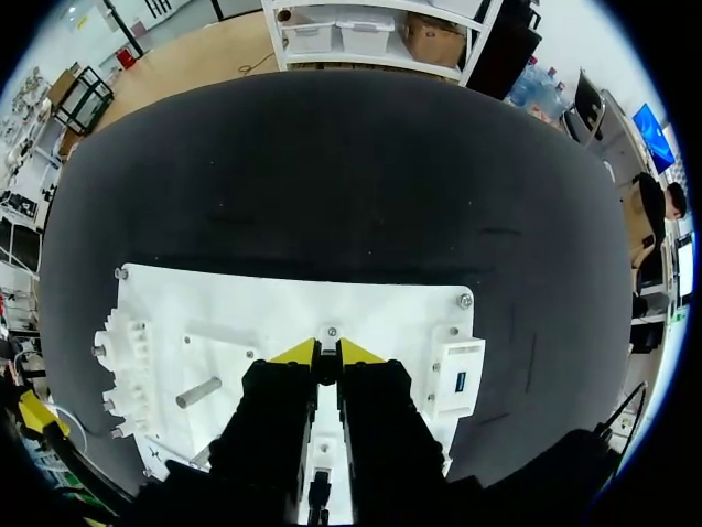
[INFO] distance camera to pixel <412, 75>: 18.5 centimeters
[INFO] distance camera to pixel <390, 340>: 13.8 centimeters
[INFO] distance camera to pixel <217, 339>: 13.2 centimeters
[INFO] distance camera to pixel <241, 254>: 14.8 centimeters
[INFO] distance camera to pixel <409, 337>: 13.8 centimeters
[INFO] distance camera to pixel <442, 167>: 16.4 centimeters
